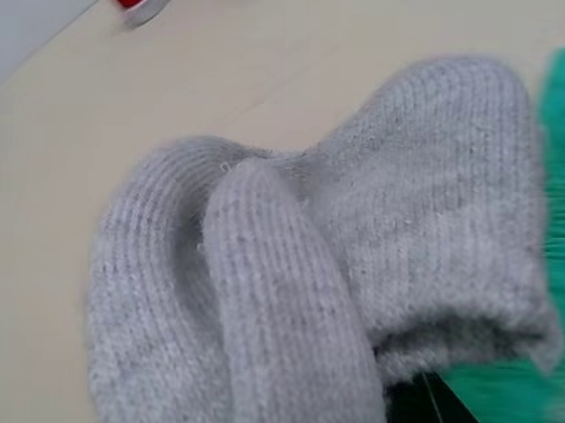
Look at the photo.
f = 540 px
Give me the depth of the socks near (279,313). (Unit: millimeters)
Answer: 57 mm
If I drew a straight line from pixel (418,73) to pixel (425,248), how long would it be? (Unit: millimeters)
Answer: 42 mm
Relative to the camera, is pixel (425,248) farther off than pixel (418,73)? Return a boolean.
Answer: false
